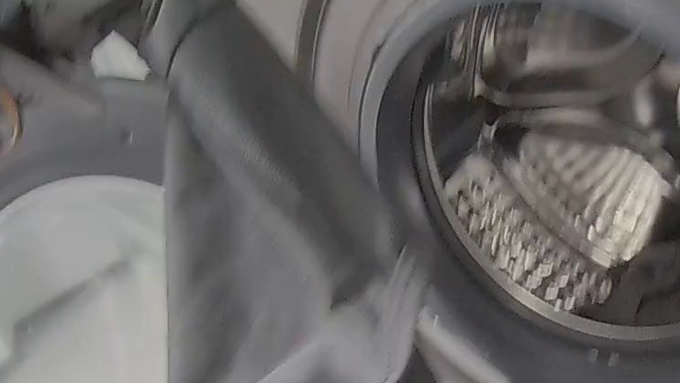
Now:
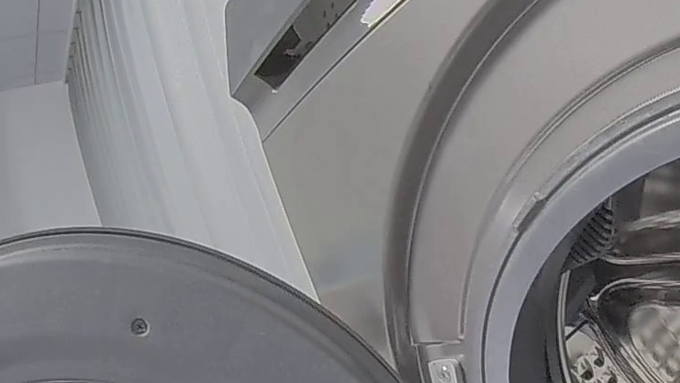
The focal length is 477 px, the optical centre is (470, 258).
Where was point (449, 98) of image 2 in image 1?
out of view
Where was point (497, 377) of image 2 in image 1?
[370, 164]
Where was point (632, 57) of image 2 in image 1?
out of view
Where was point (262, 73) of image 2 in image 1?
out of view
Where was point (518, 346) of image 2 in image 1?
[382, 141]
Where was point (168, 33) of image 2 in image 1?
out of view
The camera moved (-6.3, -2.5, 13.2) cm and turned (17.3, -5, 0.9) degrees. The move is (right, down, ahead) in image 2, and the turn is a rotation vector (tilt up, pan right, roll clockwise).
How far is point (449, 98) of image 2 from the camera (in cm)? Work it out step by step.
Same point in image 1: out of view, so can't triangulate
Depth ~ 22.2 cm
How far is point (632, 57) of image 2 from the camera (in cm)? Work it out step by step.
Same point in image 1: out of view, so can't triangulate
Depth ~ 16.6 cm
